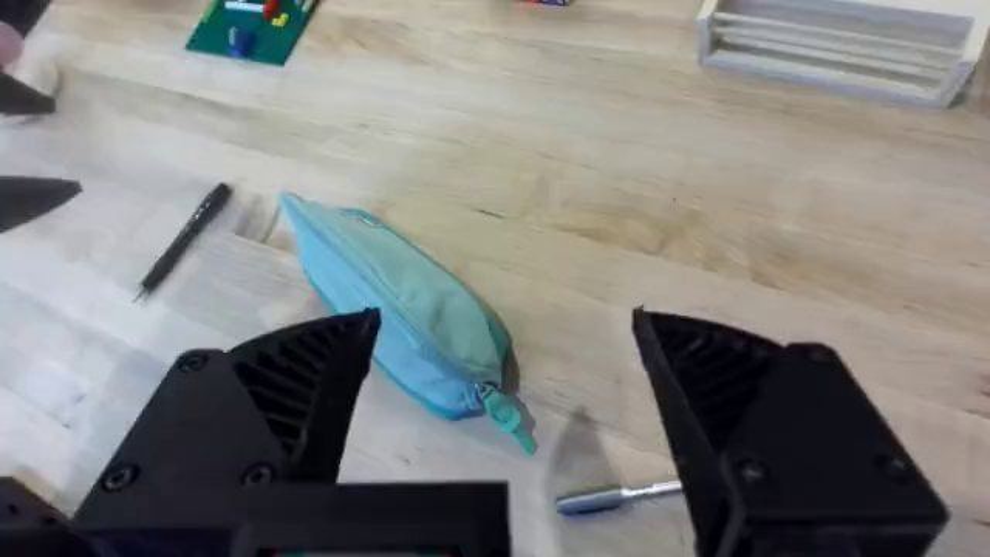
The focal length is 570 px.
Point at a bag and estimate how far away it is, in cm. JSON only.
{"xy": [406, 314], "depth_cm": 36.9}
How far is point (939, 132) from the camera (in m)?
0.405
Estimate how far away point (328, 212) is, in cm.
42.9
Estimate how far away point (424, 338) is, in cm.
36.2
